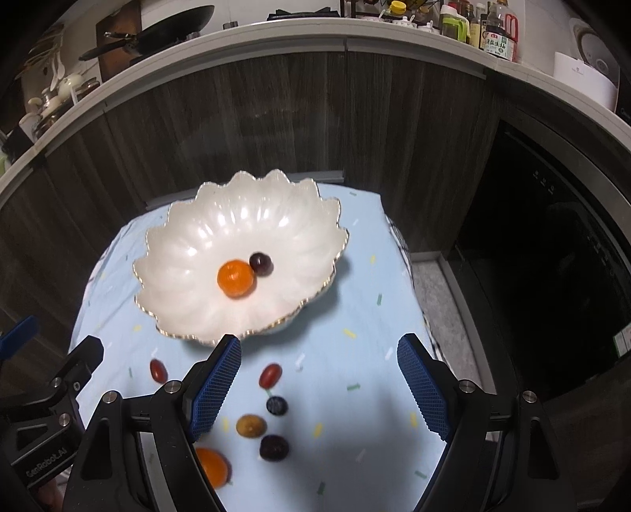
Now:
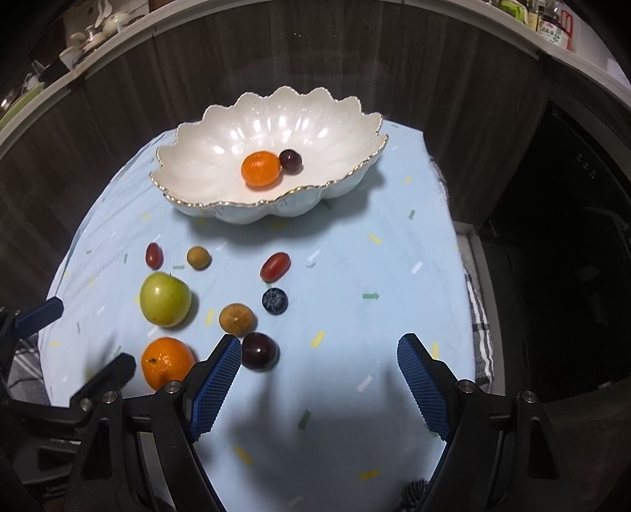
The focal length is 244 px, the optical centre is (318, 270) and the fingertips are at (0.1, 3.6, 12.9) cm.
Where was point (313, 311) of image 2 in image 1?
[309, 409]
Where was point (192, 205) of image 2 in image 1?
[186, 338]
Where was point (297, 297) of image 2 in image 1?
[293, 399]
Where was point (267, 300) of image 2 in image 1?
[271, 407]
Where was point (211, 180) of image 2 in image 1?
[190, 288]
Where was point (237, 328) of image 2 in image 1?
[253, 435]
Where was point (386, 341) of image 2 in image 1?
[372, 421]
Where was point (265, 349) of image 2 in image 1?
[280, 448]
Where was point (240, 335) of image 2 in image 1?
[256, 438]
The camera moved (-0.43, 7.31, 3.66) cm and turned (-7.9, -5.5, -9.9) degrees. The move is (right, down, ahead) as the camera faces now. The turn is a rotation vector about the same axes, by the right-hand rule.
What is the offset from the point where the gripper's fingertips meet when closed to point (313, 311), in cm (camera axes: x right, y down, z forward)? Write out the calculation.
Match in image 1: (309, 409)
Lens distortion: too large to triangulate
Depth by eye ≈ 20.0 cm
Right of the camera = (x - centre x) × depth / focal length = (313 - 318) × 20.0 / 244 = -0.4 cm
Down from the camera = (y - centre y) × depth / focal length = (311 - 270) × 20.0 / 244 = 3.4 cm
Offset = (right, down, depth) - fingertips = (-0.4, 3.4, 20.0) - (0.1, 3.6, 12.9) = (-0.5, -0.2, 7.1) cm
Between the fingers? no
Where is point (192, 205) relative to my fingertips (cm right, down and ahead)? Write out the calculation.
Match in image 1: (186, 338)
Lens distortion: too large to triangulate
Depth by eye ≈ 19.1 cm
Right of the camera ≈ -11.3 cm
Down from the camera ≈ -5.8 cm
Offset = (right, down, depth) - fingertips = (-11.3, -5.8, 19.1) - (0.1, 3.6, 12.9) = (-11.4, -9.4, 6.2) cm
Between the fingers? no
